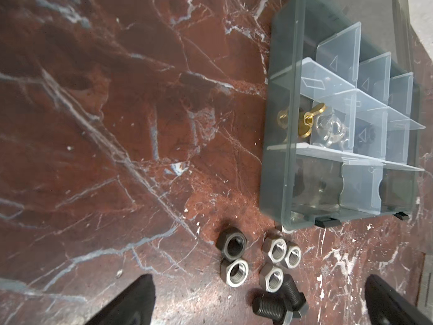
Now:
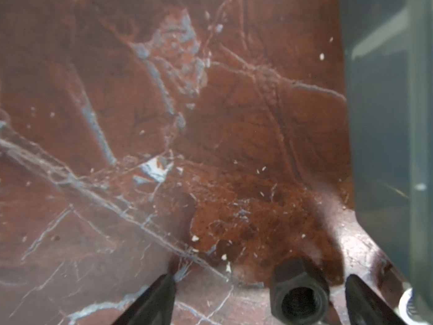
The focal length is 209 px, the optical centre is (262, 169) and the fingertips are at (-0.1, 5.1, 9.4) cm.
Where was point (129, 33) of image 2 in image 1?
[188, 106]
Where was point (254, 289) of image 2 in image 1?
[208, 245]
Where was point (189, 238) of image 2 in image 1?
[183, 209]
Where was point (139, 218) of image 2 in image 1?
[159, 192]
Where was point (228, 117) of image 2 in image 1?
[218, 154]
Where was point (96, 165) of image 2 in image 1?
[146, 157]
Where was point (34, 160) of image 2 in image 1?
[106, 143]
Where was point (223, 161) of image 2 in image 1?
[211, 172]
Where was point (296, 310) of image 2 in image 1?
[233, 249]
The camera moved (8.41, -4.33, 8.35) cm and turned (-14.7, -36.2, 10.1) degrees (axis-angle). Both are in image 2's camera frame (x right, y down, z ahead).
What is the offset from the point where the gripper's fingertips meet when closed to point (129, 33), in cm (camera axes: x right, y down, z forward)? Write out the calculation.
Match in image 1: (188, 106)
Lens distortion: small
With the camera's turn undone = (188, 106) rotated by (14.7, 36.2, -10.1) degrees = (308, 47)
Shift in x = 308 - 129 = 179 px
Pixels from centre = 308 - 262 = 46 px
Depth = (focal length · move right - pixels from centre · move ahead) / shift = (209 · 8.41 - 46 · 8.35) / 179 = (1757.69 - 384.1) / 179 = 1373.59 / 179 = 7.7 cm
Right of the camera ≈ -4.9 cm
Down from the camera ≈ -4.7 cm
From the fingertips = (right, down, depth) - fingertips = (-4.9, -4.7, 7.7) - (-0.1, 5.1, 9.4) = (-4.8, -9.8, -1.7) cm
Between the fingers? no
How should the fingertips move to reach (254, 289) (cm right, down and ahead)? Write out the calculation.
Match in image 1: (208, 245)
Lens distortion: small
With the camera's turn undone = (208, 245) rotated by (14.7, 36.2, -10.1) degrees = (354, 186)
Shift in y = 186 - 289 = -103 px
Pixels from centre = 186 - 169 = 17 px
Depth = (focal length · move down - pixels from centre · move ahead) / shift = (209 · (-4.33) - 17 · 8.35) / (-103) = (-904.97 - 141.95) / (-103) = -1046.92 / (-103) = 10.2 cm
Right of the camera ≈ -0.4 cm
Down from the camera ≈ 5.5 cm
From the fingertips = (right, down, depth) - fingertips = (-0.4, 5.5, 10.2) - (-0.1, 5.1, 9.4) = (-0.3, 0.4, 0.8) cm
Between the fingers? maybe
